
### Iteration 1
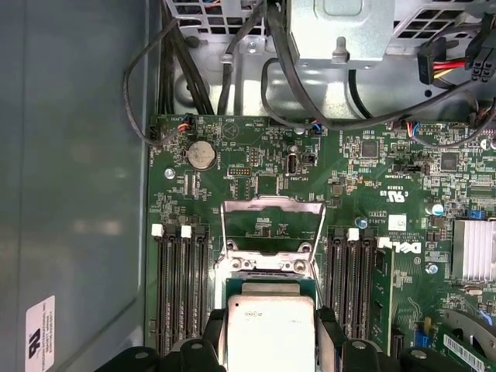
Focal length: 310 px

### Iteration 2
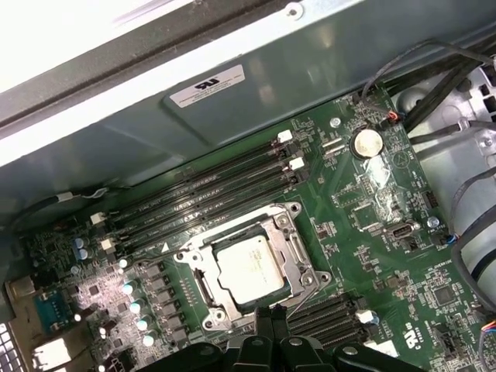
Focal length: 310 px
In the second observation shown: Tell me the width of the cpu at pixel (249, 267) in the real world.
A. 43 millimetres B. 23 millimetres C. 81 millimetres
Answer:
A
